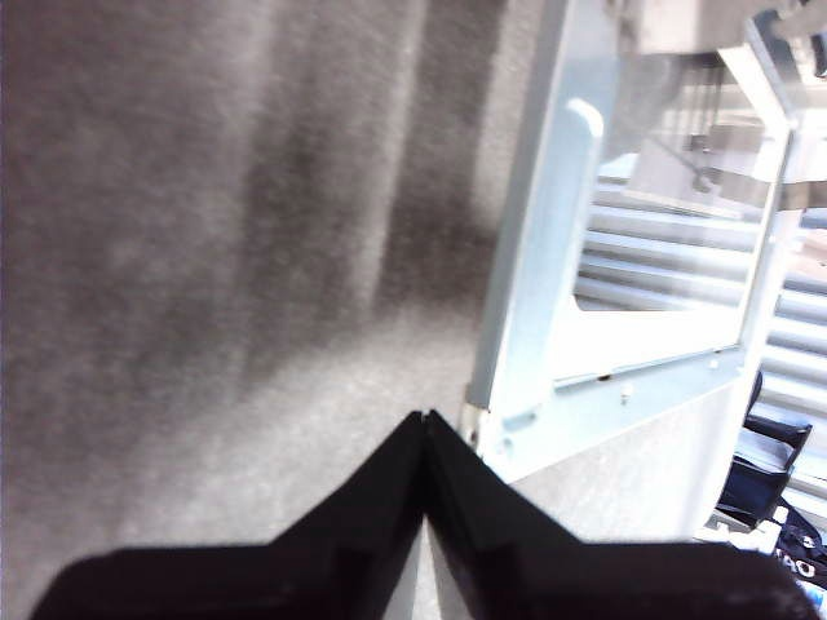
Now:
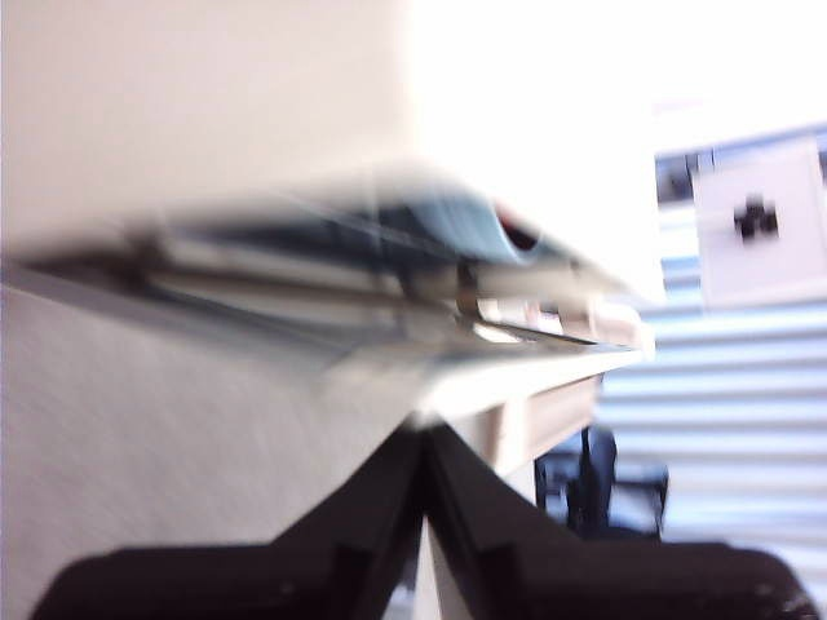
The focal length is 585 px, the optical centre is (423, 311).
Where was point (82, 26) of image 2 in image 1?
out of view
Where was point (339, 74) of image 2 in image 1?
out of view
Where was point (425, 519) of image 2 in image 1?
on the gripper
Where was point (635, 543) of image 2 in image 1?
on the gripper
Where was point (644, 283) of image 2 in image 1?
out of view
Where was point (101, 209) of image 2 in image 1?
out of view
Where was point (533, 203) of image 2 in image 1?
out of view
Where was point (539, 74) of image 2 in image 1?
out of view
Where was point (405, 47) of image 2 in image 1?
out of view
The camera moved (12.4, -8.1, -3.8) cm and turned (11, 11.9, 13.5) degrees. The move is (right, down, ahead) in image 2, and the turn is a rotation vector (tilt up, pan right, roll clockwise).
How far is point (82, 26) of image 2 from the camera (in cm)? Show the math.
Match in image 1: out of view, so can't triangulate
Estimated depth ≈ 11.9 cm
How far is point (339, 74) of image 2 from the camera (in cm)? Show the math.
Match in image 1: out of view, so can't triangulate
Estimated depth ≈ 10.4 cm
